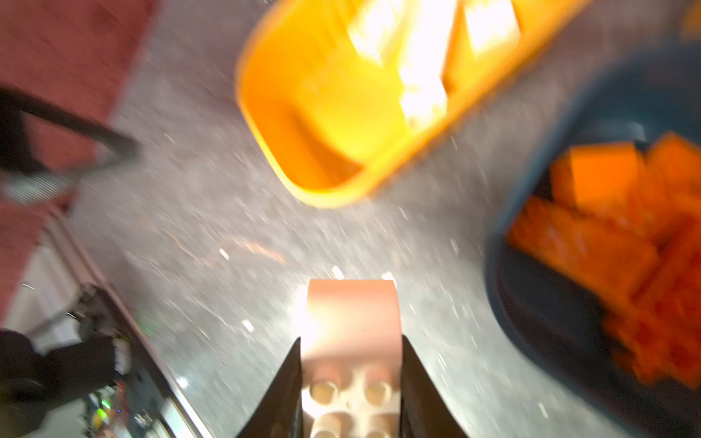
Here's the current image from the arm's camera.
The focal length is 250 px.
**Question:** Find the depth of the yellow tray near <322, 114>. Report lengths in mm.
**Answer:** About 255 mm

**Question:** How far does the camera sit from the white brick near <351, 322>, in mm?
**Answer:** About 77 mm

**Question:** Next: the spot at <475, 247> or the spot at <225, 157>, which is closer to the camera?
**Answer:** The spot at <475, 247>

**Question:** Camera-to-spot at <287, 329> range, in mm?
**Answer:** About 244 mm

